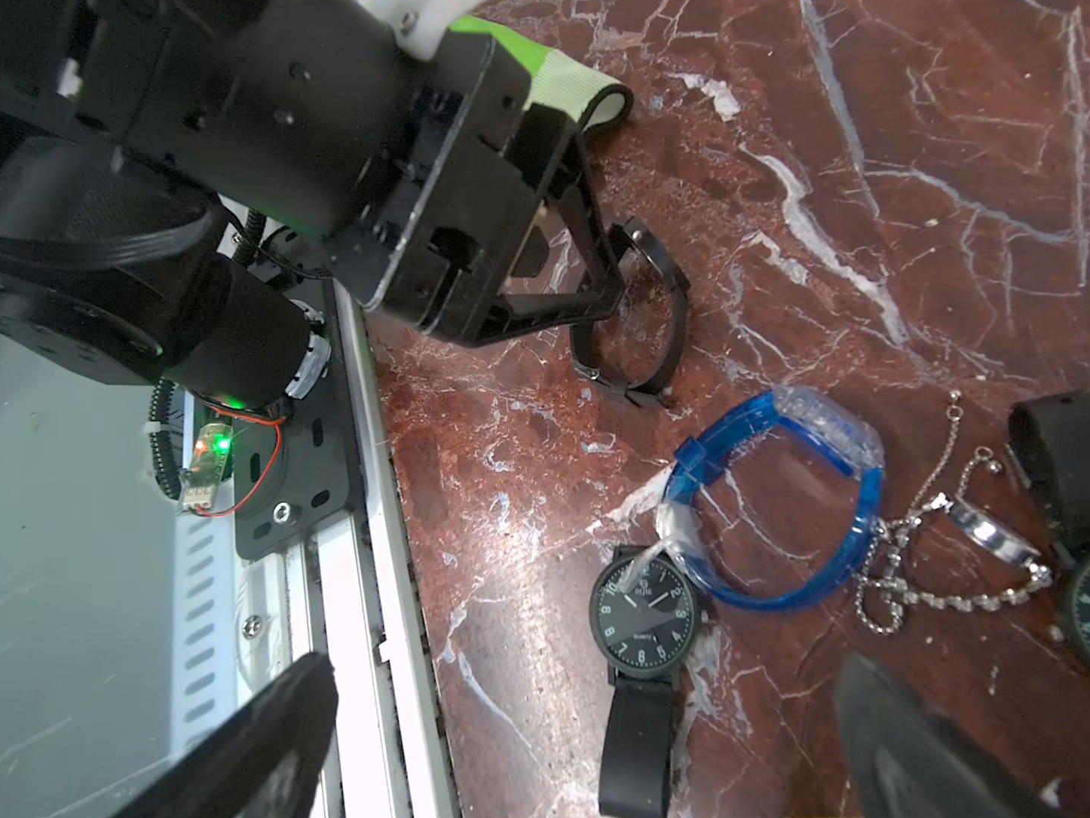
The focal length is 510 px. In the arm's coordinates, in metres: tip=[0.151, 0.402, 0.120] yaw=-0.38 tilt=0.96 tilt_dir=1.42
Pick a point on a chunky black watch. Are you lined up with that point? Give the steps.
Chunky black watch: at (666, 267)
Where the gripper would land if lowered straight down: (669, 667)
Gap right in the image ≈ 0.011 m
Gap up in the image ≈ 0.144 m
Image right, in the arm's axes = (cos(yaw), sin(yaw)) = (cos(-0.38), sin(-0.38)) = (0.929, -0.371)
Image up, in the arm's axes = (-sin(yaw), cos(yaw)) = (0.371, 0.929)
Move = gap right · image right + gap up · image up = 0.011 · (0.929, -0.371) + 0.144 · (0.371, 0.929) = (0.064, 0.130) m
New position = tip + move = (0.151, 0.402) + (0.064, 0.130) = (0.215, 0.532) m
Length of the move = √(0.064² + 0.130²) = 0.145 m
Lined up (within 0.02 m)? 0.145 ≥ 0.02, so no
